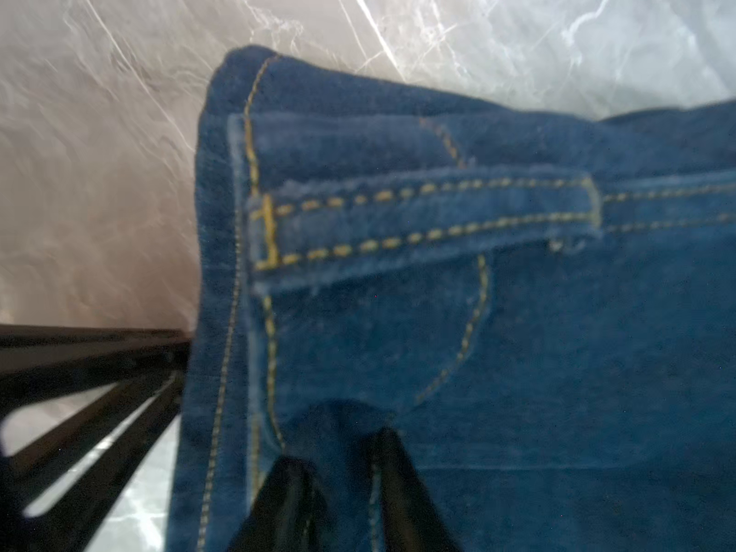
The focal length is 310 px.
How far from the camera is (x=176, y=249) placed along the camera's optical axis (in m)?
0.137

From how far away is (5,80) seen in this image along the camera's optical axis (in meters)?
0.134

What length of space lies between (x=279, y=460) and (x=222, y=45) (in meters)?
0.172

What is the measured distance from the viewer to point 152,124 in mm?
139

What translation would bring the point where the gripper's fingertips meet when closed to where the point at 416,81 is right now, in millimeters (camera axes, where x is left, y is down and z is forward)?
(-33, -138, 57)

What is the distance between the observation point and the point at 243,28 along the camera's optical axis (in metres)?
0.146

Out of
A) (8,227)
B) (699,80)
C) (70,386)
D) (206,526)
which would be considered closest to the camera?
(70,386)

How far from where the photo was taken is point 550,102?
0.518 feet

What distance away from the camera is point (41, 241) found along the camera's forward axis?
13.2cm

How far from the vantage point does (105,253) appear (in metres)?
0.134

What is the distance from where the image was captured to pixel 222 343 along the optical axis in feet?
0.370

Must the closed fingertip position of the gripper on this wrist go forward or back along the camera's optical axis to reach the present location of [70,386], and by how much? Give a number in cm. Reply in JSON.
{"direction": "back", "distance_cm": 2.1}

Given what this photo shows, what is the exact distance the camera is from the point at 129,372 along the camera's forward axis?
9.1 centimetres

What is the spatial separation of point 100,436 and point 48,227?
0.313 ft

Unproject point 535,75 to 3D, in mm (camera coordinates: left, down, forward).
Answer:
(-82, -93, 158)

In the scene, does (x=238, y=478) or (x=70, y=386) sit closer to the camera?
(x=70, y=386)

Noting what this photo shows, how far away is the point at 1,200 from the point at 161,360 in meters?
0.122

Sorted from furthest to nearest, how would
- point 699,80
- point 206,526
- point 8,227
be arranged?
1. point 699,80
2. point 8,227
3. point 206,526

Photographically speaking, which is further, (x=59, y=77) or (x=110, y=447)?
(x=59, y=77)

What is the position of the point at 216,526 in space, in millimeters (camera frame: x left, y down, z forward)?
(50, 77, 100)

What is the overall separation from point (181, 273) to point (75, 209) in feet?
0.193

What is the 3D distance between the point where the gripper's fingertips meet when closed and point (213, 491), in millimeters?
47

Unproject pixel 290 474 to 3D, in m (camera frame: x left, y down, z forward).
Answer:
(0.019, 0.044, 0.073)

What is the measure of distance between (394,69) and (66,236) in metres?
0.173

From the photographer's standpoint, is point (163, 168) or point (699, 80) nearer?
point (163, 168)

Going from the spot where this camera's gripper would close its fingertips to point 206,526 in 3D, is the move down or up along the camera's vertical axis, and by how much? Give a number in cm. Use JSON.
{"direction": "down", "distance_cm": 3.0}

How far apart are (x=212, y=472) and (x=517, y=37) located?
223 mm
